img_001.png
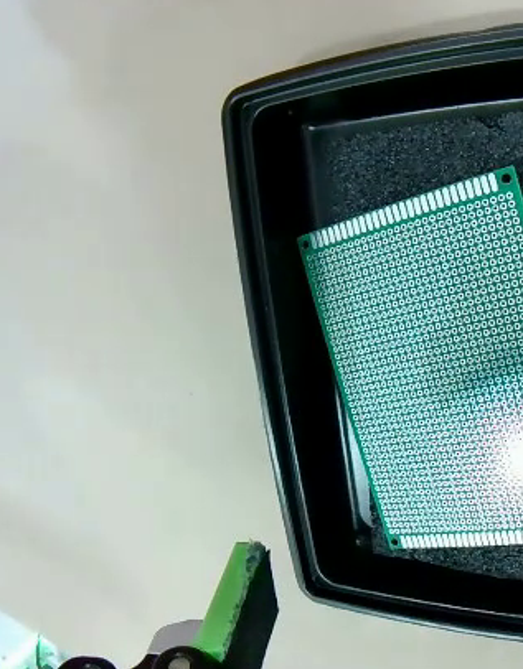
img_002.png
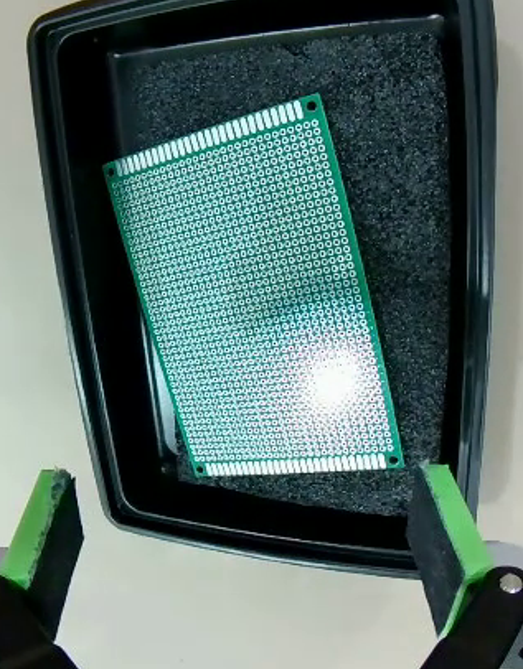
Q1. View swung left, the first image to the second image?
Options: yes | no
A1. no

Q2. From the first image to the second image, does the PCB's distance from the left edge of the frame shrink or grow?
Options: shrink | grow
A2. shrink

